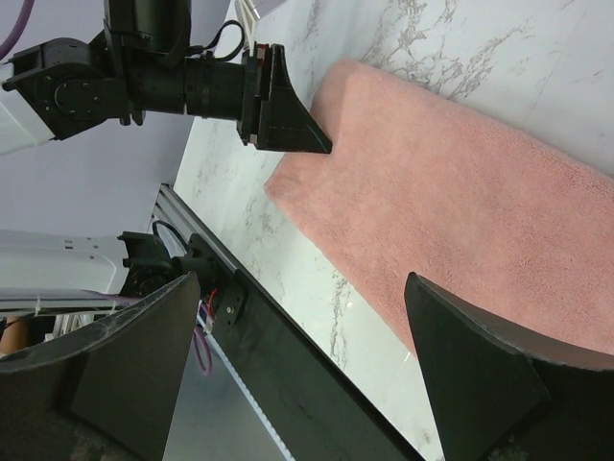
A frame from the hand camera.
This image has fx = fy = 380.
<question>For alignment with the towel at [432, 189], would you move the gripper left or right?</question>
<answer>Right</answer>
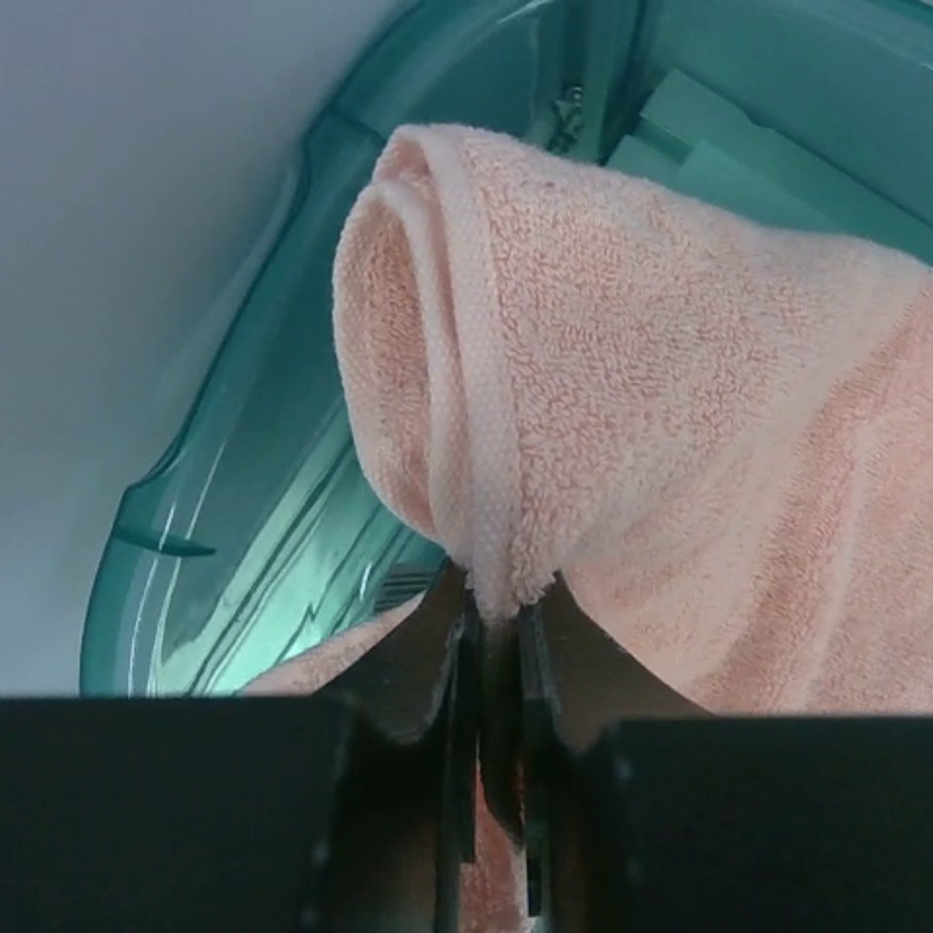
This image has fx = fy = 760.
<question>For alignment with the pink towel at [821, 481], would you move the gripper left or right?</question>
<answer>Right</answer>
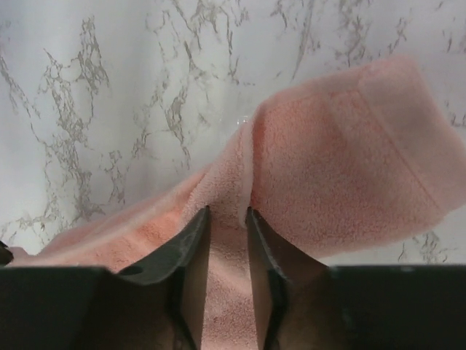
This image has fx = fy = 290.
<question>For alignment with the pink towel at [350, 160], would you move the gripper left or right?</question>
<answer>Right</answer>
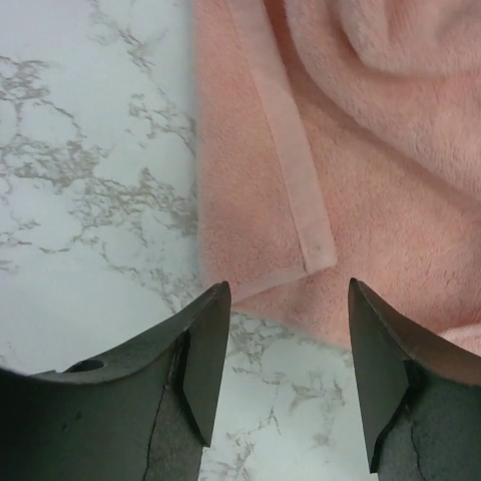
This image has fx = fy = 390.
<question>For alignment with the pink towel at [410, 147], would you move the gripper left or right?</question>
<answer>Right</answer>
